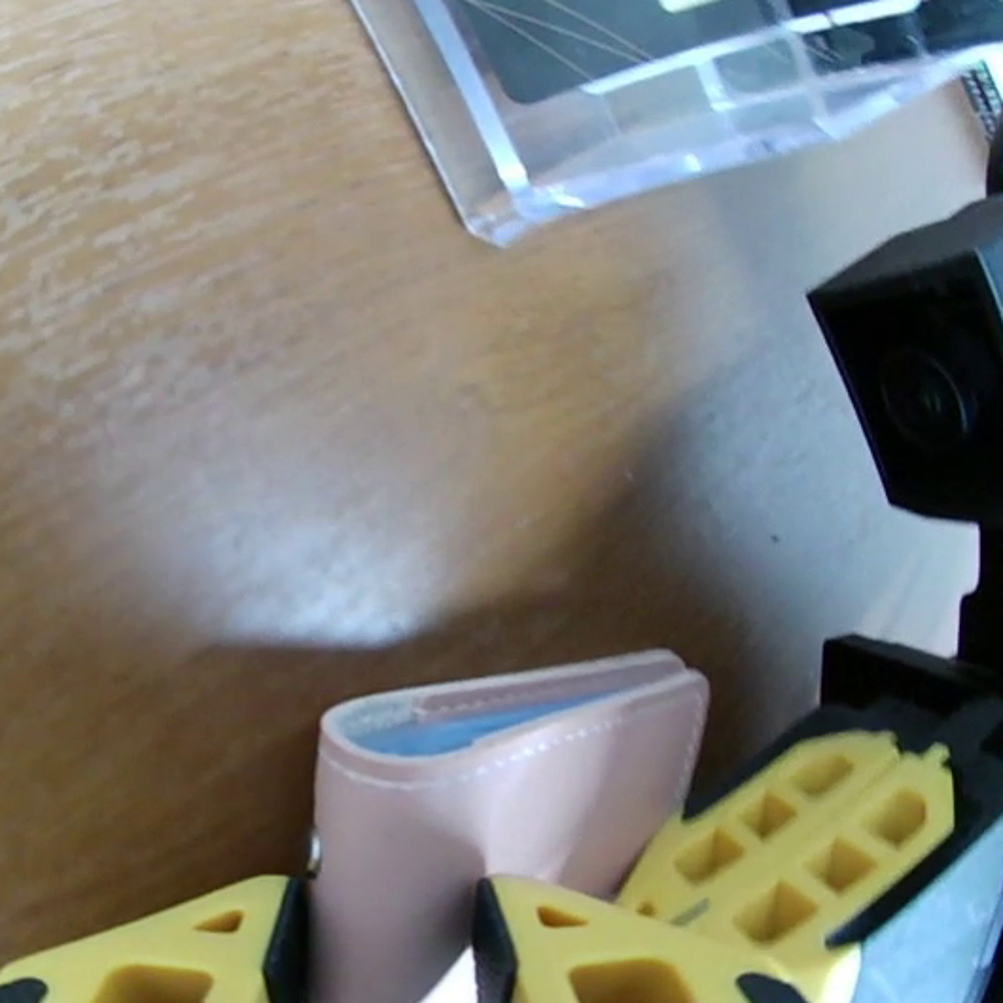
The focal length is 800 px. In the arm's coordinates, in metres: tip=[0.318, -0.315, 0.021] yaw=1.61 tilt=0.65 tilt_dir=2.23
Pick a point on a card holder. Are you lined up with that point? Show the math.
Card holder: pixel (511, 795)
Where the gripper would land if it went straight down: (426, 893)
Error right in the picture ≈ 0.008 m
Error up in the picture ≈ 0.015 m
Picture right, in the arm's axes = (cos(yaw), sin(yaw)) = (cos(1.61), sin(1.61)) = (-0.039, 0.999)
Picture up, in the arm's axes = (-sin(yaw), cos(yaw)) = (-0.999, -0.039)
Move = error right · picture right + error up · picture up = 0.008 · (-0.039, 0.999) + 0.015 · (-0.999, -0.039) = (-0.015, 0.007) m
New position = tip + move = (0.318, -0.315) + (-0.015, 0.007) = (0.303, -0.308) m
Distance to move = √((-0.015)² + 0.007²) = 0.017 m
Lined up (within 0.02 m)? 0.017 < 0.02, so yes
